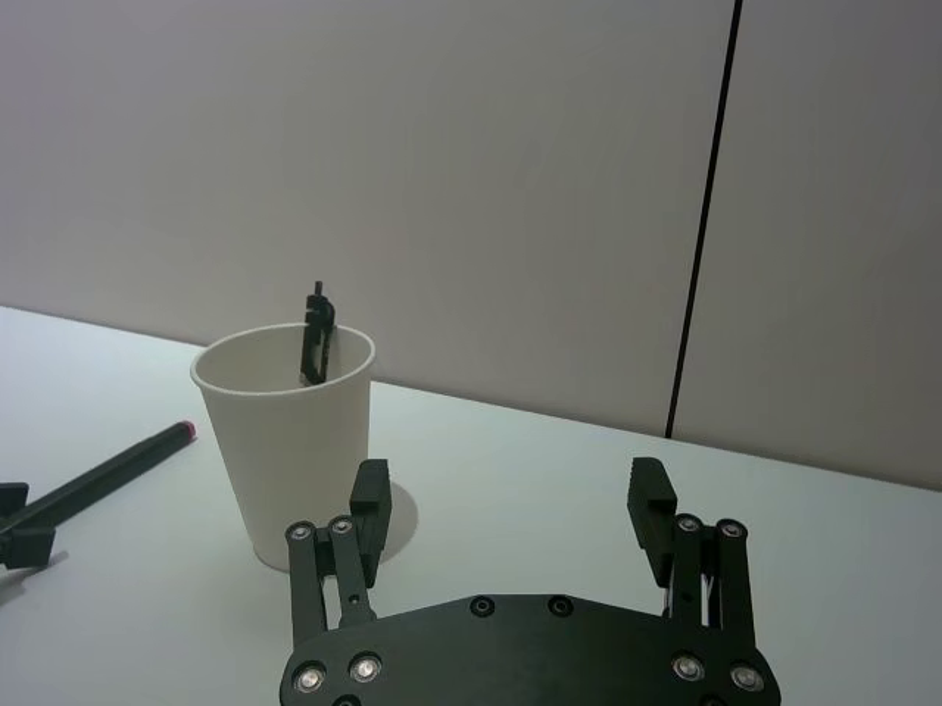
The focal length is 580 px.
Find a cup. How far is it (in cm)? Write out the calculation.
Location: (292, 440)
Edges: (226, 464), (368, 413)
Apparent size = sqrt((368 - 226)**2 + (464 - 413)**2) = 151 px
True size ~ 7.1 cm
Distance = focal length * true size / apparent size = 580 * 7.1 / 151 = 27.3 cm
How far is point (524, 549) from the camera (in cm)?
32.5
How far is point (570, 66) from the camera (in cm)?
36.7
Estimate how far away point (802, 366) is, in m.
0.386
